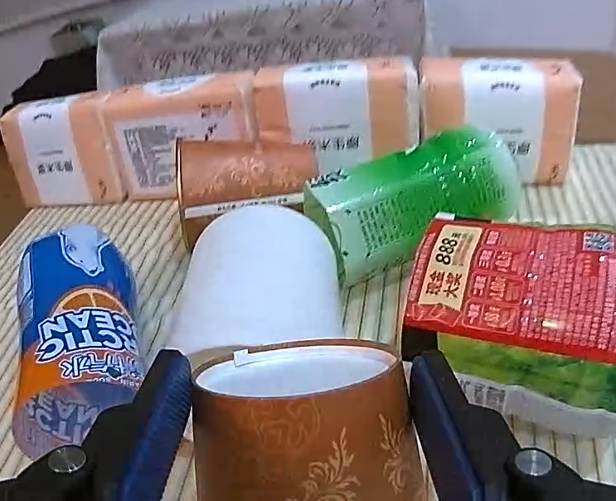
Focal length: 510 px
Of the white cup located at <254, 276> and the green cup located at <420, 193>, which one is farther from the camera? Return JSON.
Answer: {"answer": "green cup"}
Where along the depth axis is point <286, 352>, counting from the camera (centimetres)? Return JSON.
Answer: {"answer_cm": 12.5}
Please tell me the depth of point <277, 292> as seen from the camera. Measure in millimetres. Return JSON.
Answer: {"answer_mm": 190}
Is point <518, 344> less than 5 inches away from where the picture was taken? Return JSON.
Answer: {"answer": false}
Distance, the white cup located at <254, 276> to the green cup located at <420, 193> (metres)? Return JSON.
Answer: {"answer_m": 0.112}
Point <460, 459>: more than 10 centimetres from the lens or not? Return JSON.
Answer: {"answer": false}
